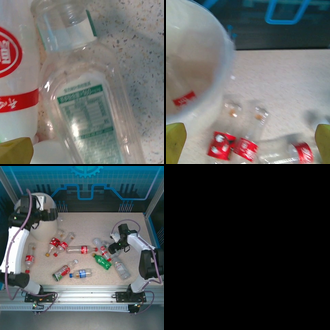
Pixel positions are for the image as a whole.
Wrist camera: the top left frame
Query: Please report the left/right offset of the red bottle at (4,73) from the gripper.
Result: Approximately 0.07 m to the left.
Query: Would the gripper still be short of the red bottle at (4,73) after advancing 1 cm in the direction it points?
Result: yep
